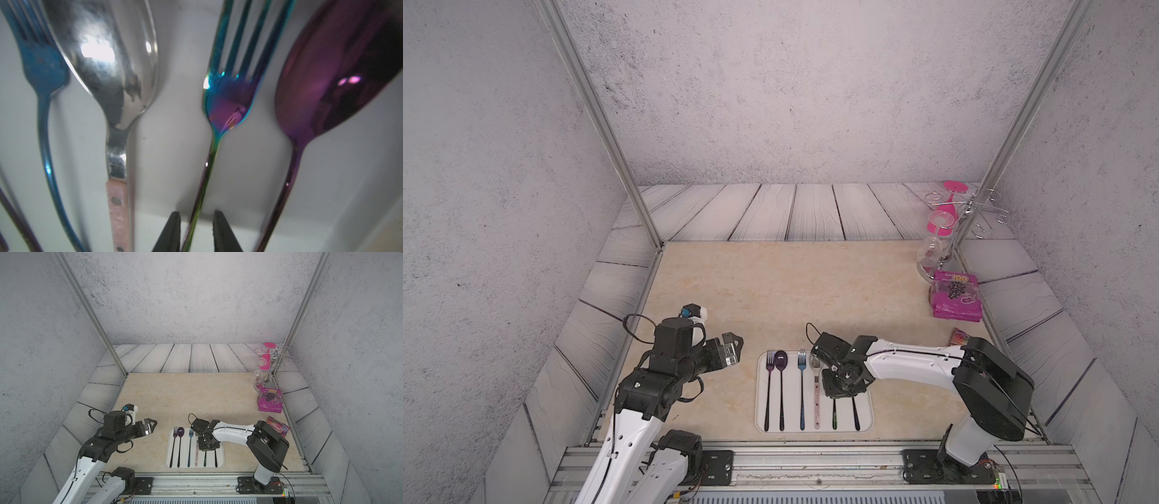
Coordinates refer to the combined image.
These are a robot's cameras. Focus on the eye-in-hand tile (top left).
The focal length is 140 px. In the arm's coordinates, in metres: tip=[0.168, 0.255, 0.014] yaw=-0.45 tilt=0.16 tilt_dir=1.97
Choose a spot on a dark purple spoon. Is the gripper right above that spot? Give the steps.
Dark purple spoon: at (326, 87)
Going straight down, the gripper lands at: (200, 209)
Error right in the picture ≈ 0.051 m
Error up in the picture ≈ 0.076 m
Picture right, in the arm's axes = (cos(yaw), sin(yaw)) = (cos(-0.45), sin(-0.45)) = (0.900, -0.435)
Picture up, in the arm's axes = (-sin(yaw), cos(yaw)) = (0.435, 0.900)
Move = error right * picture right + error up * picture up = 0.051 * (0.900, -0.435) + 0.076 * (0.435, 0.900) = (0.079, 0.046) m
New position = tip + move = (0.168, 0.255) + (0.079, 0.046) = (0.247, 0.301) m
Length of the move = sqrt(0.079^2 + 0.046^2) = 0.091 m
Lined up (within 0.02 m)? 0.091 >= 0.02, so no
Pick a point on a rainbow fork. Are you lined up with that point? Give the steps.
Rainbow fork: at (226, 102)
Going straight down, the gripper lands at: (200, 209)
Error right in the picture ≈ 0.012 m
Error up in the picture ≈ 0.069 m
Picture right, in the arm's axes = (cos(yaw), sin(yaw)) = (cos(-0.45), sin(-0.45)) = (0.900, -0.435)
Picture up, in the arm's axes = (-sin(yaw), cos(yaw)) = (0.435, 0.900)
Move = error right * picture right + error up * picture up = 0.012 * (0.900, -0.435) + 0.069 * (0.435, 0.900) = (0.041, 0.057) m
New position = tip + move = (0.168, 0.255) + (0.041, 0.057) = (0.209, 0.312) m
Length of the move = sqrt(0.041^2 + 0.057^2) = 0.070 m
Lined up (within 0.02 m)? 0.070 >= 0.02, so no
